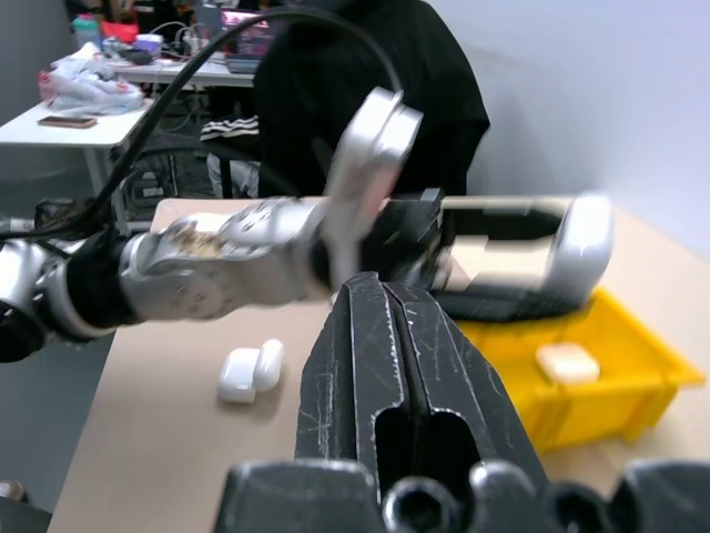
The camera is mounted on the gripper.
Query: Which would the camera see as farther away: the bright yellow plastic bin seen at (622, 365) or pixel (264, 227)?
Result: the bright yellow plastic bin seen at (622, 365)
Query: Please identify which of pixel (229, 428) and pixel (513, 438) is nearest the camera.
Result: pixel (513, 438)
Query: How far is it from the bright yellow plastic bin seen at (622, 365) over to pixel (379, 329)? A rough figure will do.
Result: 38 cm
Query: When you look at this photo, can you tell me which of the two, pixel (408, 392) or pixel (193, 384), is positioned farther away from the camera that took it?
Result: pixel (193, 384)
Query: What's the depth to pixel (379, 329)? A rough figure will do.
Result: 7 cm
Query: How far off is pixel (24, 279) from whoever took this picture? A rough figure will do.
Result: 28 cm
